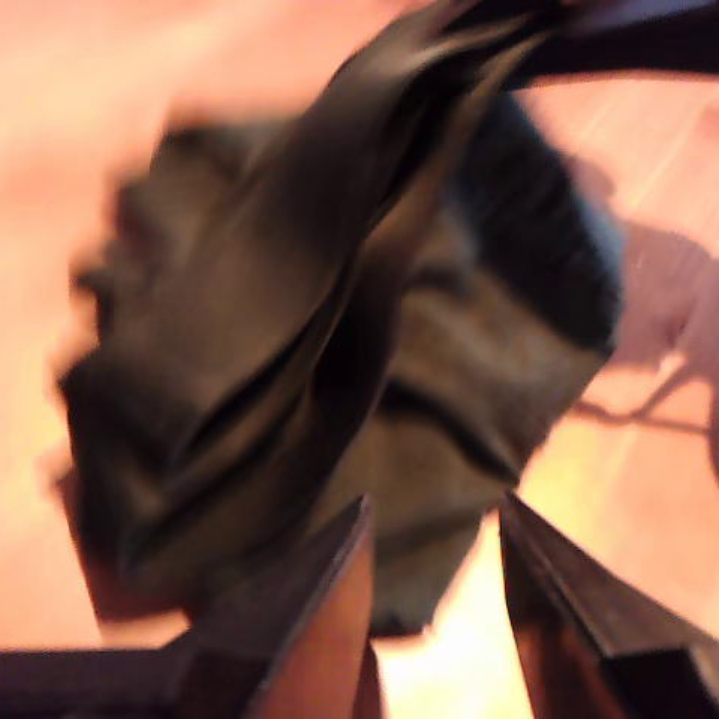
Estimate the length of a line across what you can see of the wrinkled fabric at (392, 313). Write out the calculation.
True size: about 18.4 cm
Edges: (101, 265), (611, 350)
Apparent size = sqrt((611 - 101)^2 + (350 - 265)^2) = 517 px
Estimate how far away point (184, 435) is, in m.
0.183
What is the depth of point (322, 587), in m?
0.095
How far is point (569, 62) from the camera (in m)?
0.157
